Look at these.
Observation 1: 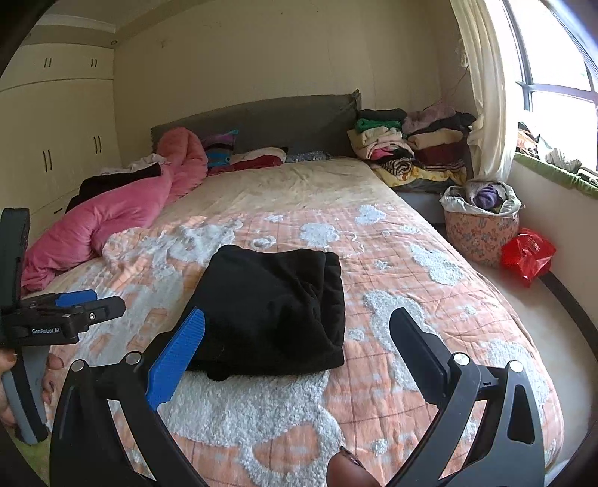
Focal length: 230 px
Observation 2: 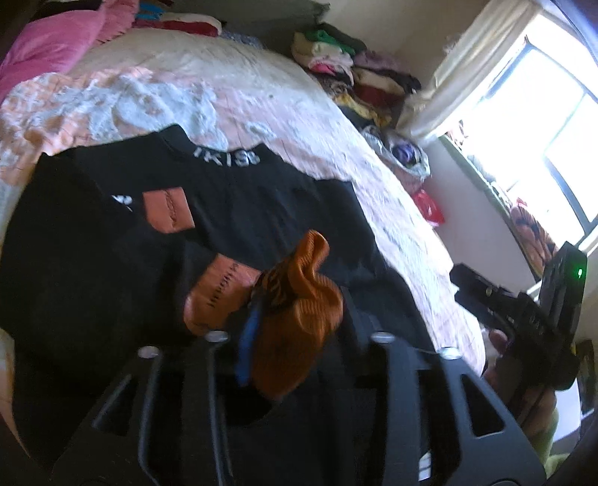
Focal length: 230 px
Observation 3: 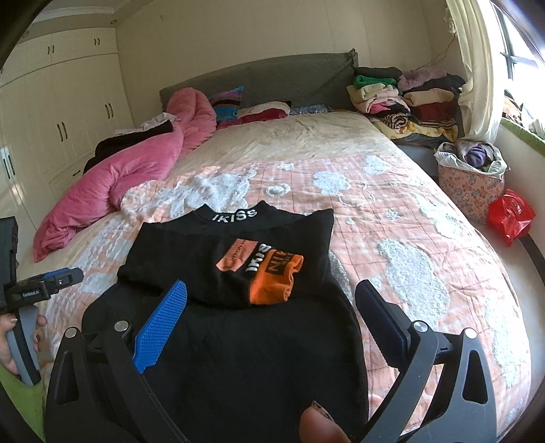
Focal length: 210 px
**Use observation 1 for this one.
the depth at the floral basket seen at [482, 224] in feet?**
about 3.2 feet

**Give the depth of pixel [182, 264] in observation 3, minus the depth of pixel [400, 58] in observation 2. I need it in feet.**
-3.6 feet

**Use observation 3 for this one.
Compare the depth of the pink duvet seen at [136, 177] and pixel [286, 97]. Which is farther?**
pixel [286, 97]

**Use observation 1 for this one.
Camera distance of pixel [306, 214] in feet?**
about 2.3 feet

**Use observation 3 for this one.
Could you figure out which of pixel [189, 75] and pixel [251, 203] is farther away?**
pixel [189, 75]

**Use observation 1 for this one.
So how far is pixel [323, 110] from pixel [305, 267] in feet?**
about 6.3 feet

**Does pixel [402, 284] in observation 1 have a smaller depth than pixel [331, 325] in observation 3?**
nope

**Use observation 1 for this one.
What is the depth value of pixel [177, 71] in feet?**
about 5.7 feet

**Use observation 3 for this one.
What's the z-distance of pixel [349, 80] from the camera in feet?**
about 4.9 feet

